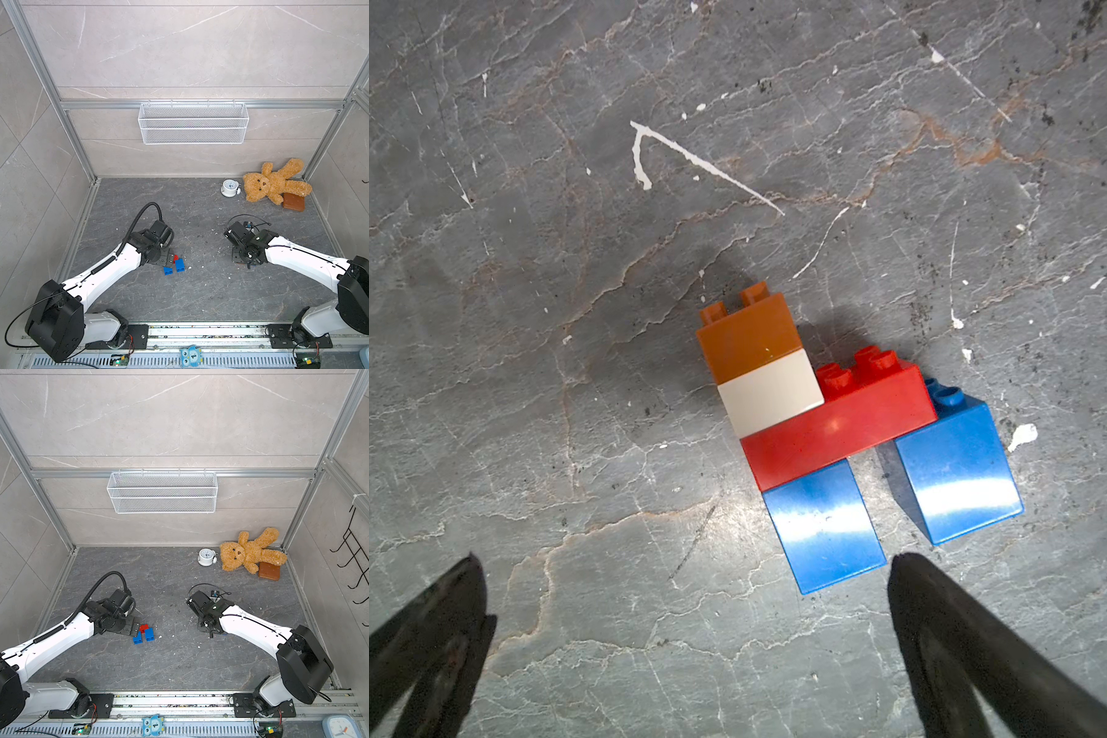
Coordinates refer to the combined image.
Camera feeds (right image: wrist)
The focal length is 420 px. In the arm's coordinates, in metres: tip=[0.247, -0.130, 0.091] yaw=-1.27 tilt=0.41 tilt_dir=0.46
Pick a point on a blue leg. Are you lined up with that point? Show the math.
Blue leg: pixel (825, 529)
Spot straight below the gripper: (707, 470)
Offset right in the image ~ 0.041 m
Offset up in the image ~ -0.009 m
Image right, in the arm's axes = (cos(yaw), sin(yaw)) = (cos(-1.27), sin(-1.27)) = (0.296, -0.955)
Image up, in the arm's axes = (-sin(yaw), cos(yaw)) = (0.955, 0.296)
Move = offset right * image right + offset up * image up = 0.041 * (0.296, -0.955) + (-0.009) * (0.955, 0.296) = (0.004, -0.042) m
New position = tip + move = (0.247, -0.130) + (0.004, -0.042) = (0.251, -0.172) m
Length of the move = sqrt(0.004**2 + (-0.042)**2) = 0.042 m
Lined up (within 0.02 m)? 0.042 >= 0.02, so no
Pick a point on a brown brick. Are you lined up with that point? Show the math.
Brown brick: pixel (746, 334)
Spot straight below the gripper: (707, 470)
Offset right in the image ~ 0.015 m
Offset up in the image ~ 0.054 m
Image right, in the arm's axes = (cos(yaw), sin(yaw)) = (cos(-1.27), sin(-1.27)) = (0.296, -0.955)
Image up, in the arm's axes = (-sin(yaw), cos(yaw)) = (0.955, 0.296)
Move = offset right * image right + offset up * image up = 0.015 * (0.296, -0.955) + 0.054 * (0.955, 0.296) = (0.056, 0.002) m
New position = tip + move = (0.247, -0.130) + (0.056, 0.002) = (0.303, -0.128) m
Length of the move = sqrt(0.056**2 + 0.002**2) = 0.056 m
Lined up (within 0.02 m)? 0.056 >= 0.02, so no
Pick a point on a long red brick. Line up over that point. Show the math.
Long red brick: pixel (837, 428)
Spot straight below the gripper: (707, 470)
Offset right in the image ~ 0.045 m
Offset up in the image ~ 0.025 m
Image right, in the arm's axes = (cos(yaw), sin(yaw)) = (cos(-1.27), sin(-1.27)) = (0.296, -0.955)
Image up, in the arm's axes = (-sin(yaw), cos(yaw)) = (0.955, 0.296)
Move = offset right * image right + offset up * image up = 0.045 * (0.296, -0.955) + 0.025 * (0.955, 0.296) = (0.037, -0.036) m
New position = tip + move = (0.247, -0.130) + (0.037, -0.036) = (0.284, -0.166) m
Length of the move = sqrt(0.037**2 + (-0.036)**2) = 0.052 m
Already lined up (within 0.02 m)? 0.052 >= 0.02, so no
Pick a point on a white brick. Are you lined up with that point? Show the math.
White brick: pixel (772, 400)
Spot straight below the gripper: (707, 470)
Offset right in the image ~ 0.023 m
Offset up in the image ~ 0.033 m
Image right, in the arm's axes = (cos(yaw), sin(yaw)) = (cos(-1.27), sin(-1.27)) = (0.296, -0.955)
Image up, in the arm's axes = (-sin(yaw), cos(yaw)) = (0.955, 0.296)
Move = offset right * image right + offset up * image up = 0.023 * (0.296, -0.955) + 0.033 * (0.955, 0.296) = (0.038, -0.012) m
New position = tip + move = (0.247, -0.130) + (0.038, -0.012) = (0.285, -0.142) m
Length of the move = sqrt(0.038**2 + (-0.012)**2) = 0.040 m
Lined up (within 0.02 m)? 0.040 >= 0.02, so no
